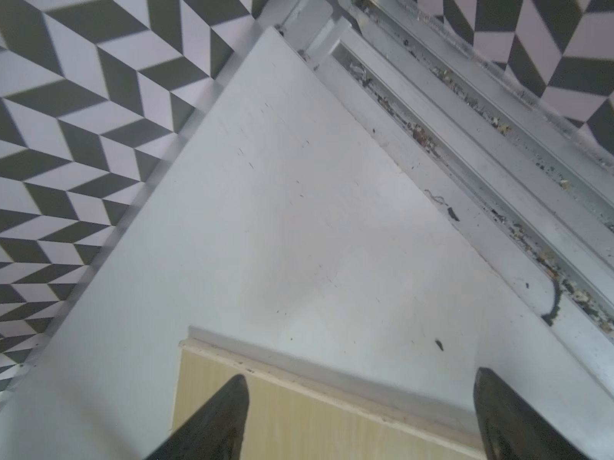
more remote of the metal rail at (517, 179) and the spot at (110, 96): spot at (110, 96)
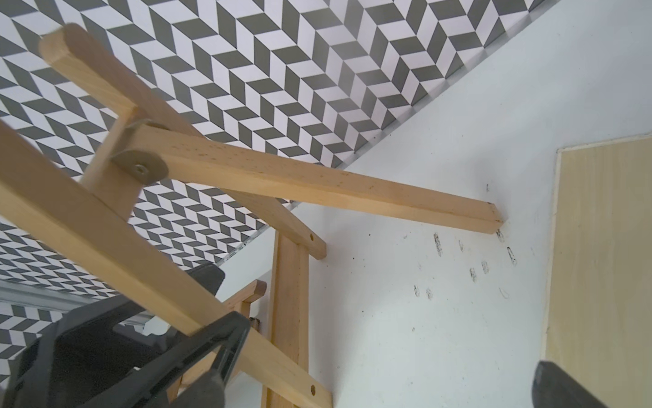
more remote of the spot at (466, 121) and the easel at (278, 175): spot at (466, 121)
